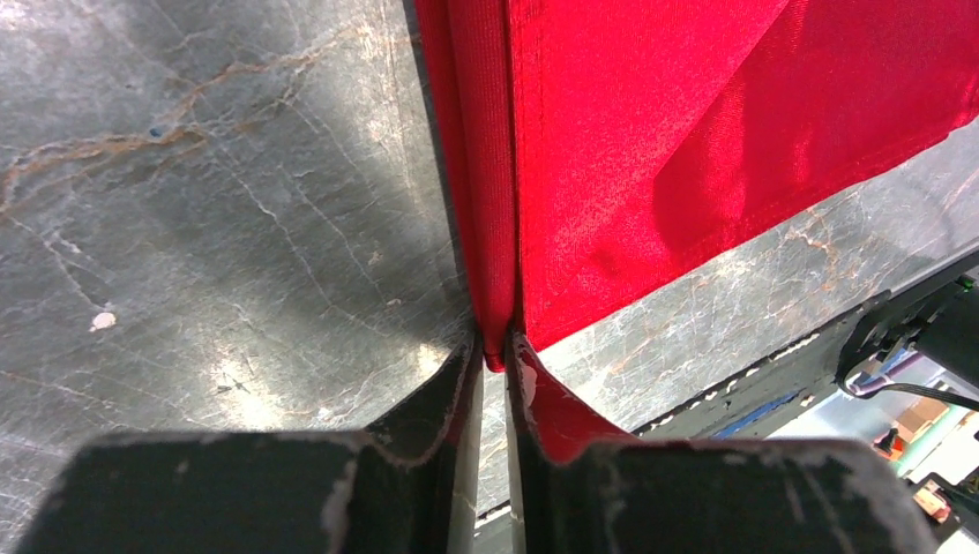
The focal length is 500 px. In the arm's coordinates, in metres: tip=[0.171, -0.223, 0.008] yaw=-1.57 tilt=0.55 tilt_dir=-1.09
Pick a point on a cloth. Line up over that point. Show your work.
Cloth: pixel (657, 121)
Spot straight below the gripper: (485, 333)
Error right in the image ~ 0.051 m
Error up in the image ~ 0.058 m
Image right, in the arm's axes = (cos(yaw), sin(yaw)) = (cos(-1.57), sin(-1.57)) = (0.001, -1.000)
Image up, in the arm's axes = (-sin(yaw), cos(yaw)) = (1.000, 0.001)
Move = error right * image right + error up * image up = 0.051 * (0.001, -1.000) + 0.058 * (1.000, 0.001) = (0.058, -0.051) m
Goal = tip + move = (0.171, -0.223) + (0.058, -0.051) = (0.229, -0.274) m
Length of the move = sqrt(0.058**2 + (-0.051)**2) = 0.077 m
Already lined up (within 0.02 m)? 0.077 >= 0.02, so no
